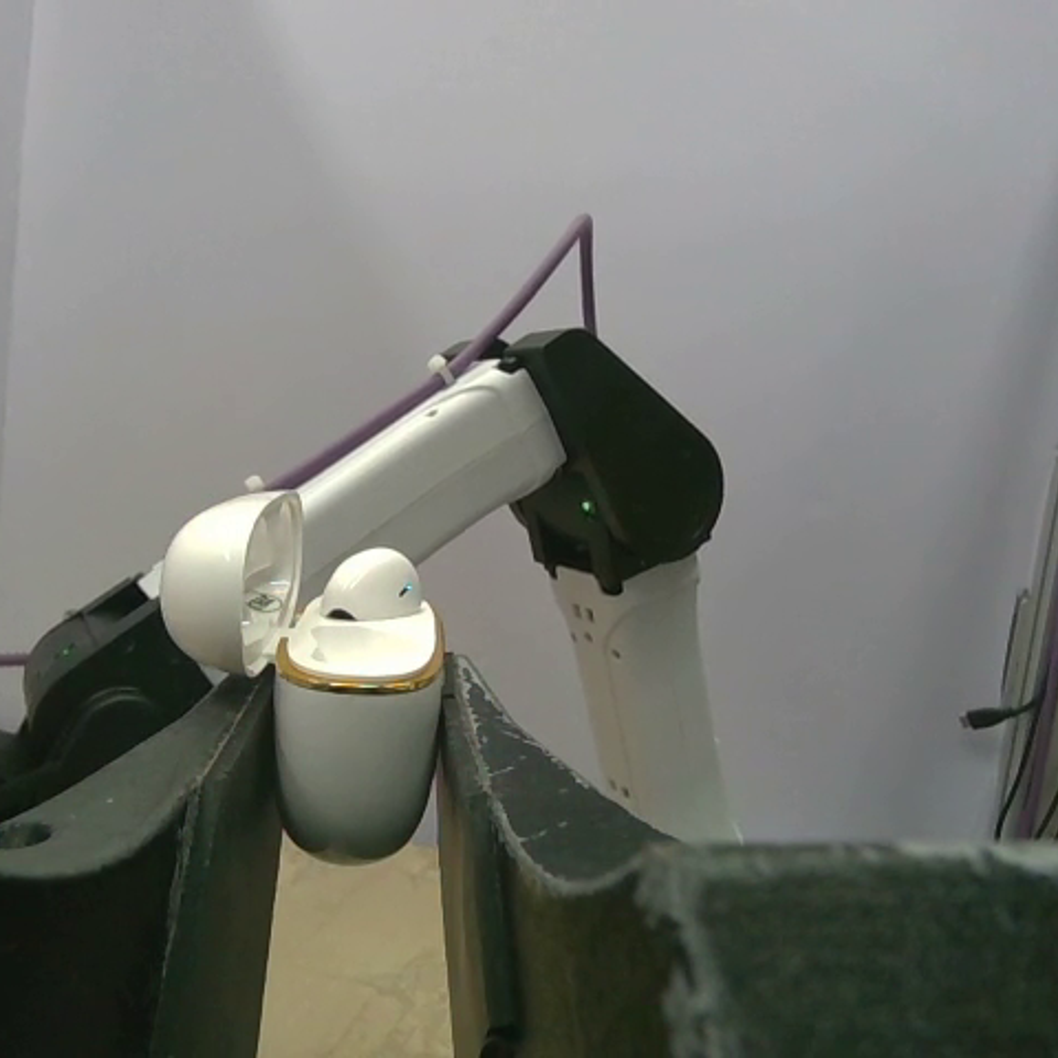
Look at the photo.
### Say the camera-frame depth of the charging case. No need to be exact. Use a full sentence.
The camera sees the charging case at a depth of 4 inches.

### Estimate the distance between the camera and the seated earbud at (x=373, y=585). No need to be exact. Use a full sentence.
Relative to the camera, the seated earbud at (x=373, y=585) sits at a depth of 5 inches.

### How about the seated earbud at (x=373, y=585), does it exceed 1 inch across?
No.

